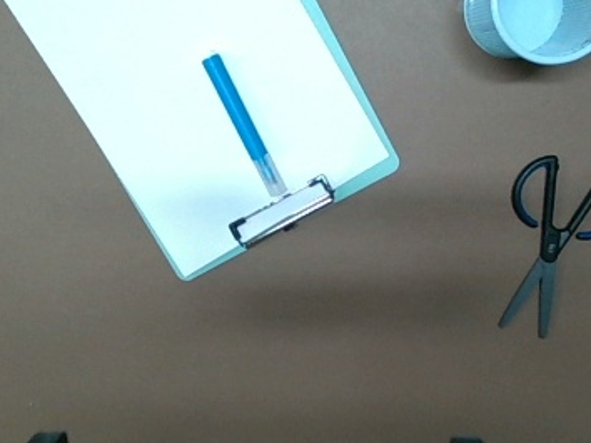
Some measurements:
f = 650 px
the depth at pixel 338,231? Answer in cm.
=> 57.0
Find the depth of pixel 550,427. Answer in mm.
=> 601
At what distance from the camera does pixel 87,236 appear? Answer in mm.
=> 581
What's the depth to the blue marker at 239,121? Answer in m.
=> 0.539
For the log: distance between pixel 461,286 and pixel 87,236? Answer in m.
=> 0.338
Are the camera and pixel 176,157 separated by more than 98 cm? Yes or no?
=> no
